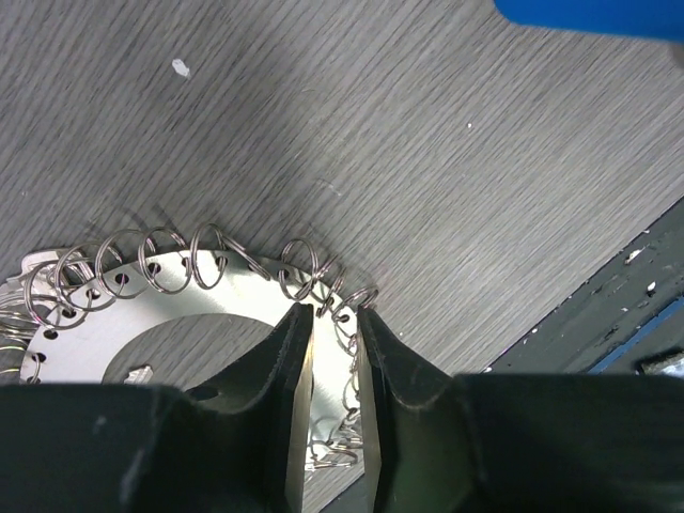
> Who's farther from the camera here, the point at (418, 367) or the point at (480, 182)?
The point at (480, 182).
> Can you tell how far the point at (230, 199) is from the camera, in millimetres?
142 mm.
> Please tell me the depth of the point at (667, 76) as seen from the camera. I need it in millimetres.
157 mm.
